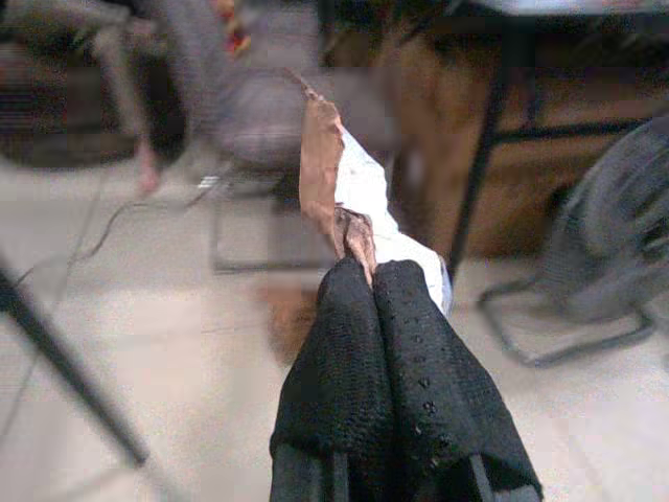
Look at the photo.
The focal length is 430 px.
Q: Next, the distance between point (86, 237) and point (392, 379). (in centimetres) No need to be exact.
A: ~136 cm.
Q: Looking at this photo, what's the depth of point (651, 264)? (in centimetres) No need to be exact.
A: ~85 cm.
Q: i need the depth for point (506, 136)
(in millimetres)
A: ~788 mm.
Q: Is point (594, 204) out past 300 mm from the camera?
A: Yes.
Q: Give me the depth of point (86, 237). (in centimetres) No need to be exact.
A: ~120 cm.
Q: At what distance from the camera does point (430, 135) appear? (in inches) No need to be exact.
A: ~43 in.
